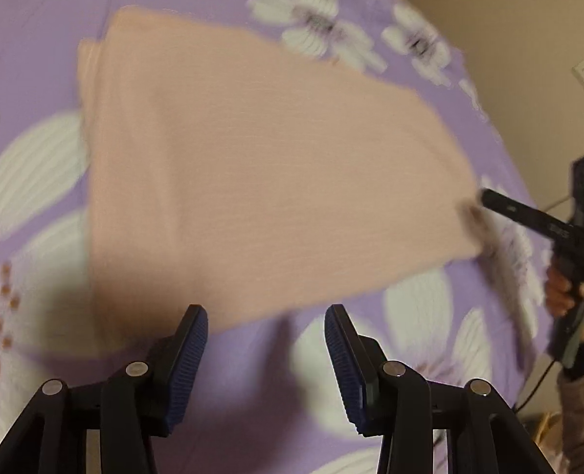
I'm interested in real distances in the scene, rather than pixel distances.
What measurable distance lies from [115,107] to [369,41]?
1.503 ft

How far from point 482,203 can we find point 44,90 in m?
0.393

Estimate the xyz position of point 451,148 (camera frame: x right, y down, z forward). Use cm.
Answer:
(22.0, -12.0, 36.0)

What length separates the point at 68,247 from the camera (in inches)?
4.48

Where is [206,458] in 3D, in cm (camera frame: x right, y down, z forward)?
(-3.6, 9.9, 10.4)

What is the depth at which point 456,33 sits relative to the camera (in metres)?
0.981

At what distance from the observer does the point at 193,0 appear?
26.1cm

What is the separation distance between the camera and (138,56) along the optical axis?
176mm

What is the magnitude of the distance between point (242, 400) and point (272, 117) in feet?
0.622

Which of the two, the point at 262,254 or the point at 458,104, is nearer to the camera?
the point at 262,254

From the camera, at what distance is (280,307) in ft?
0.504

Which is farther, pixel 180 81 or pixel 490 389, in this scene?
pixel 180 81

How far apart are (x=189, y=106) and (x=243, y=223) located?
0.300 ft

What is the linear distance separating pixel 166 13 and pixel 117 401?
1.077 ft

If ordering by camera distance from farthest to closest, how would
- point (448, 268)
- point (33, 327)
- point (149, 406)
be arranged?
point (448, 268), point (33, 327), point (149, 406)

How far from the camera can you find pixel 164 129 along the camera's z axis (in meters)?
0.162

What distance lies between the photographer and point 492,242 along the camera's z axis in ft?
1.071

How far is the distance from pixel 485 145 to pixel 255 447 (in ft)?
2.081

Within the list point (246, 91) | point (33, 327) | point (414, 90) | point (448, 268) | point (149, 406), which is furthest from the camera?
point (414, 90)

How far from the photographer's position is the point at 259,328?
0.145 metres

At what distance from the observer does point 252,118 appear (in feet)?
0.667

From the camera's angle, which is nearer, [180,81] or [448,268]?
[180,81]

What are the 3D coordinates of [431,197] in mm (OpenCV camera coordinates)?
(141, -39, 280)
